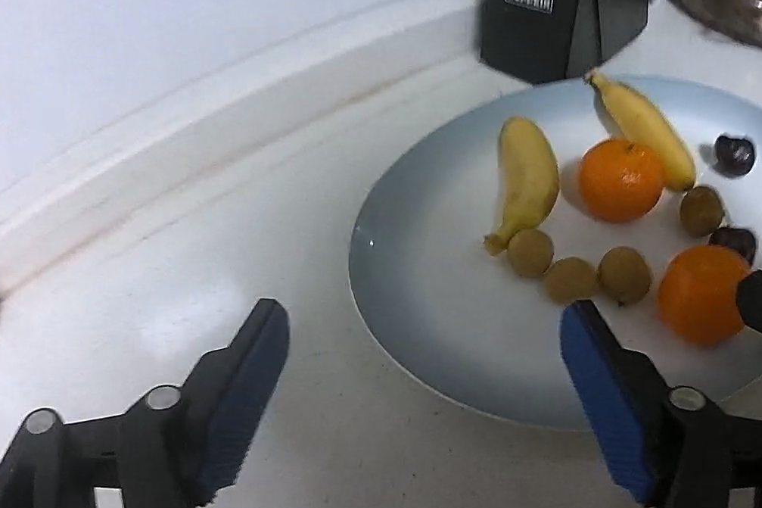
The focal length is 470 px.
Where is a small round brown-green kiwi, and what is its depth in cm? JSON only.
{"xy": [528, 250], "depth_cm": 21.4}
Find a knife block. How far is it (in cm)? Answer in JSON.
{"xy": [562, 7], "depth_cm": 30.5}
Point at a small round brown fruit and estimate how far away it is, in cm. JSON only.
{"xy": [570, 281], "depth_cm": 20.2}
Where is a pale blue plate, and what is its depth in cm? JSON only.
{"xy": [469, 328], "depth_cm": 20.2}
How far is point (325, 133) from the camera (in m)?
0.329
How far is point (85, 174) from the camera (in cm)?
24.9
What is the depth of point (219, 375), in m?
0.078
